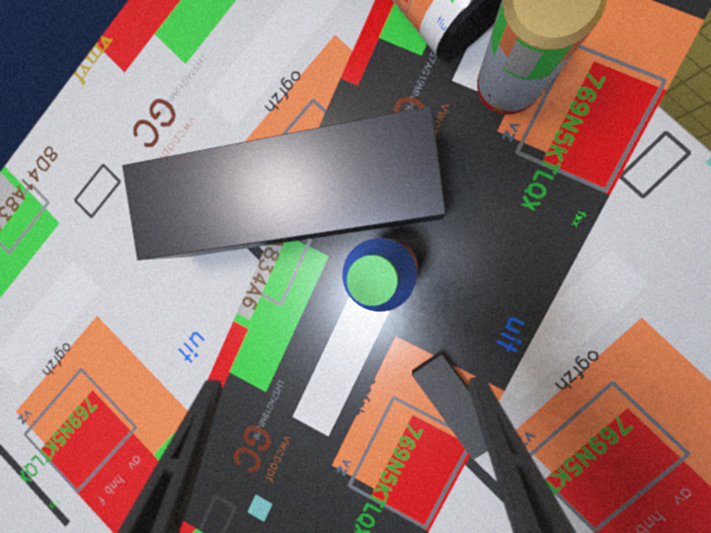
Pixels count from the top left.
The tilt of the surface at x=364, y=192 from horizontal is 0°.
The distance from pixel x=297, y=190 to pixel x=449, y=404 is 22 centimetres.
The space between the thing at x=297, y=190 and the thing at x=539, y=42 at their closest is 5 centimetres.
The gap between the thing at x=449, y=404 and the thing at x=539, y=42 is 21 centimetres.
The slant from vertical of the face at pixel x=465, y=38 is 0°.
